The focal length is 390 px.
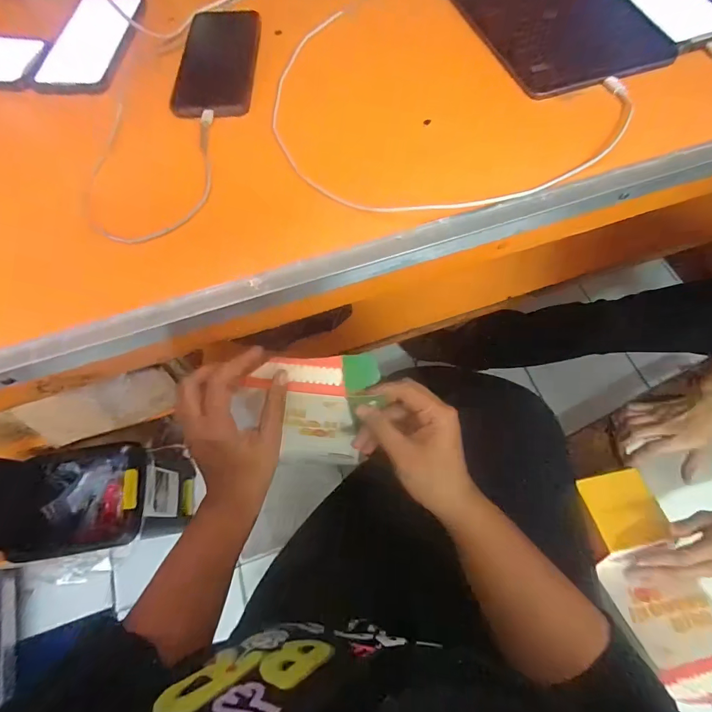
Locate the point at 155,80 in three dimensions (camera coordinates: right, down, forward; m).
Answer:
(-0.233, -0.324, 0.452)

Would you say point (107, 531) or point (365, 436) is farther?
point (107, 531)

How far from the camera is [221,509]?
332mm

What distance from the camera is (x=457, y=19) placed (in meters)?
0.43

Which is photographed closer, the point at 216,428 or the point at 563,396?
the point at 216,428

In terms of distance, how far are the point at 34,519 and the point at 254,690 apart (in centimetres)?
80.0

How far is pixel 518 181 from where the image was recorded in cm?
37.2

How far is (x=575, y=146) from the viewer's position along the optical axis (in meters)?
0.35

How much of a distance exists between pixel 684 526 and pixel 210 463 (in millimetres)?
548

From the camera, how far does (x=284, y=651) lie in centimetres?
26.3

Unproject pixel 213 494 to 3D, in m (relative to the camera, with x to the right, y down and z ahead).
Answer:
(-0.116, 0.112, 0.330)

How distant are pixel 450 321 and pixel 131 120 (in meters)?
0.69

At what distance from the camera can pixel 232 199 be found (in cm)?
44.6

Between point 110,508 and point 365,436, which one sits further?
point 110,508

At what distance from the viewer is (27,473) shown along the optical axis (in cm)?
75.9

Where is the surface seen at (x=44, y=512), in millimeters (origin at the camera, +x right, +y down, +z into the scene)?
(-606, 300, 799)

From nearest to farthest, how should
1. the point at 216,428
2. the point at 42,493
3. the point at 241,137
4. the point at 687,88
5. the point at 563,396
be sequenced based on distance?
the point at 216,428, the point at 241,137, the point at 687,88, the point at 42,493, the point at 563,396

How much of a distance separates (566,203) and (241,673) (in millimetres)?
411

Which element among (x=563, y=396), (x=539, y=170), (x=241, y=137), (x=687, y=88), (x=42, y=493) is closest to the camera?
(x=539, y=170)

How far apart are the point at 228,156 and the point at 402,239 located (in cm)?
23.2

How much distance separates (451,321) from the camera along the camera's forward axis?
91.1 cm

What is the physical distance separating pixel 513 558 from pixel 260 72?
53.5cm

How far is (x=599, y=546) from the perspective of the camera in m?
0.50
